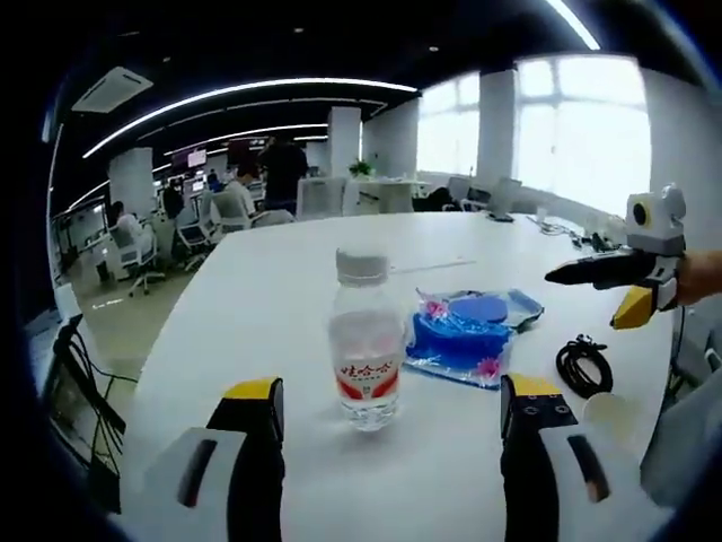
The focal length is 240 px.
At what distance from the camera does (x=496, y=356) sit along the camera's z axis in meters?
0.262

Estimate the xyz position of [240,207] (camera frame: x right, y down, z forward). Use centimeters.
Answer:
(-137.9, -68.2, 191.2)

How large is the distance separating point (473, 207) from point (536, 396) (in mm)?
2580

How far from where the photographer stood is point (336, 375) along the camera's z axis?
0.165 meters

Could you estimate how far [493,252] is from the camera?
67.2cm

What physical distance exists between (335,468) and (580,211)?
8.855ft

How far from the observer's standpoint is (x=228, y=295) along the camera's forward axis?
41.7cm

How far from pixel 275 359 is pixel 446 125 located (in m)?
4.261

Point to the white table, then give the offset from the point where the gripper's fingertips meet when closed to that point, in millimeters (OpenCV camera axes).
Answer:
(258, 294), offset (-249, -19, 305)

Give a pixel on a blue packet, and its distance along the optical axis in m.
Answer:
(460, 338), 0.278 m

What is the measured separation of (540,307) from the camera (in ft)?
1.130

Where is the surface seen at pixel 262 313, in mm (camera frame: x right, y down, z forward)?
(-213, 60, 373)

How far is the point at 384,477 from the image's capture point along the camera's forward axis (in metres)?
0.156

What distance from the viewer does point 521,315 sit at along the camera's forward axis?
1.165 feet

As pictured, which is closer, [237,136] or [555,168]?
[555,168]

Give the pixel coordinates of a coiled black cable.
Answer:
(584, 366)

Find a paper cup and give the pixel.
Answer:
[610, 419]

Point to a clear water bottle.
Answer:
(367,352)

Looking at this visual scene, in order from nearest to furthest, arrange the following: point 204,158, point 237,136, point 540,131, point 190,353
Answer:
point 190,353
point 540,131
point 204,158
point 237,136

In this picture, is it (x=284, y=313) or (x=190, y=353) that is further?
(x=284, y=313)

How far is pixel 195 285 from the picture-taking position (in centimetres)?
44.7

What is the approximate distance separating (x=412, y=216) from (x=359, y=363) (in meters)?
0.983
